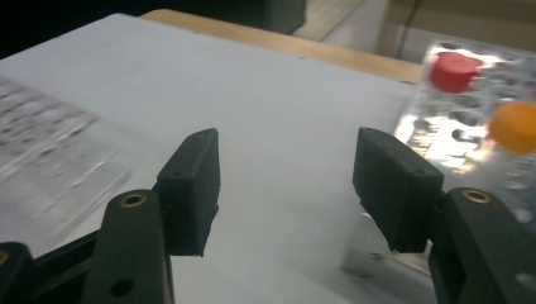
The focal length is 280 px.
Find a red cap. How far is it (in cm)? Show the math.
Pixel: (454, 71)
Endpoints: (448, 91), (460, 55)
Apparent span = sqrt((460 - 448)^2 + (91 - 55)^2) = 38 px
Physical span ≈ 1.8 cm
Depth = focal length * physical span / apparent span = 280 * 1.8 / 38 = 13.3 cm
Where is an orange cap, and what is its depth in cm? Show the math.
Pixel: (512, 123)
Endpoints: (511, 103), (511, 151)
Apparent span = 151 - 103 = 48 px
Physical span ≈ 2.0 cm
Depth = focal length * physical span / apparent span = 280 * 2.0 / 48 = 11.7 cm
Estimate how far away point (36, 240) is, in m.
0.212
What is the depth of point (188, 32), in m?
0.473
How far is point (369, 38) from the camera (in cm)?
201.8
